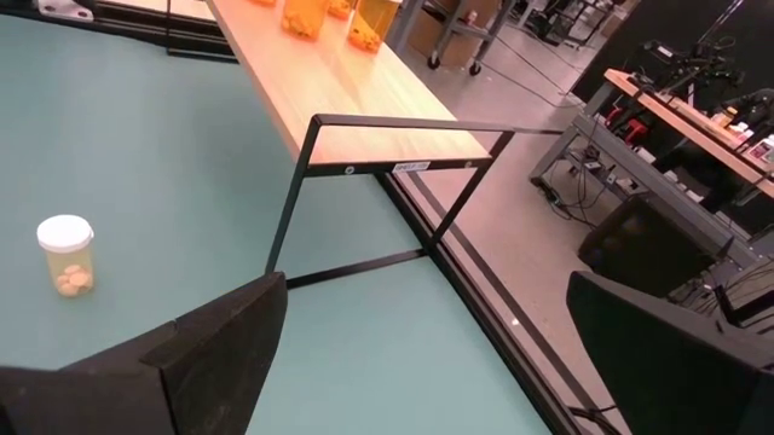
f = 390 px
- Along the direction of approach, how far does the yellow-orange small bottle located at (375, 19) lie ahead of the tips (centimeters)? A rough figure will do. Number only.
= 37
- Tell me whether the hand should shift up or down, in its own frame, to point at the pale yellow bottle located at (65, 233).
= down
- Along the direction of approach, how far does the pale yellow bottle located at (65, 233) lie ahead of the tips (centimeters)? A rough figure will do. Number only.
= 13
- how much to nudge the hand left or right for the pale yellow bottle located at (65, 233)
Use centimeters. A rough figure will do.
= left by 22
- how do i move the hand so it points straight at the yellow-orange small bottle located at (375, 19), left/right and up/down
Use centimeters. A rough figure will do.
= left by 3, up by 11
